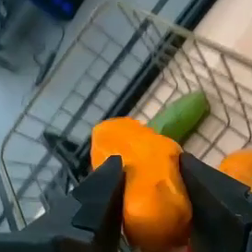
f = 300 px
### Is it the case that point x=104, y=221 lies farther from the camera than the cucumber near x=181, y=115?
A) Yes
B) No
B) No

### Quick check: how far is point x=65, y=208 from the cucumber near x=181, y=115?
A) 26 cm
B) 200 cm
C) 102 cm
D) 52 cm
A) 26 cm

### Who is nearer to the camera, point x=62, y=25 or point x=65, y=208?
A) point x=65, y=208
B) point x=62, y=25
A) point x=65, y=208

### Please tell me the depth of the orange pepper near x=140, y=192 as seen from the camera.
A) 17 cm
B) 9 cm
B) 9 cm

